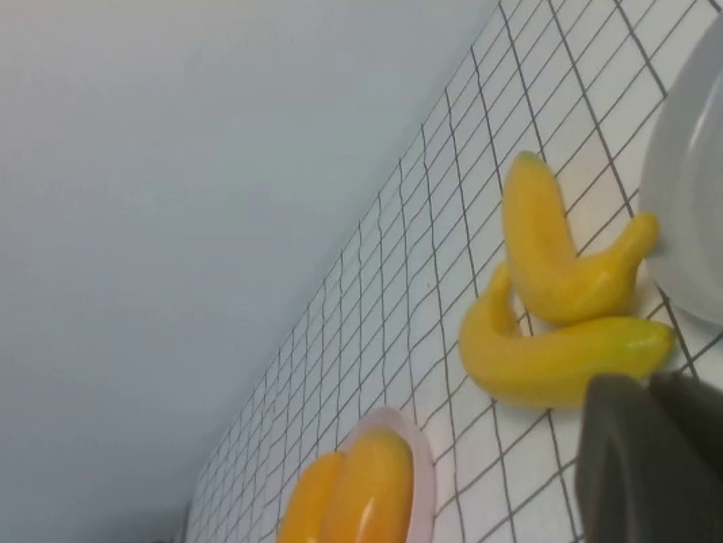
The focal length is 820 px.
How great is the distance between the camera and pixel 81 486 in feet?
3.865

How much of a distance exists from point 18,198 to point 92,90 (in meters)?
0.158

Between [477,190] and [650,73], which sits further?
[477,190]

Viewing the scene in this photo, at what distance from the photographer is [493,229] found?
24.15 inches

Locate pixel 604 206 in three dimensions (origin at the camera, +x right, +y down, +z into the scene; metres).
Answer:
(0.143, -0.038, 0.492)

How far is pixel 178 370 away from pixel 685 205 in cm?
76.1

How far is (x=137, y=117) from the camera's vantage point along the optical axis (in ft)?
2.650

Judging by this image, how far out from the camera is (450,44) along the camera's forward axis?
78.8cm

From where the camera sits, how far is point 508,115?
0.659 metres

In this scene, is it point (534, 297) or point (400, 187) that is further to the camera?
point (400, 187)

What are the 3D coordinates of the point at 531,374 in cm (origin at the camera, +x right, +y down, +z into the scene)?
(8.9, 5.4, 43.4)

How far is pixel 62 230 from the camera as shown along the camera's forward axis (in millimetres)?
888

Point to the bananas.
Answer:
(553, 356)

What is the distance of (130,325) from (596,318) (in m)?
0.697

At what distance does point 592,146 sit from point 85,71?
487 millimetres

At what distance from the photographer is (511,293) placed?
0.551 metres

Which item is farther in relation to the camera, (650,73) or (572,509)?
(650,73)

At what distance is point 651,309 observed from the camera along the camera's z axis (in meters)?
0.419
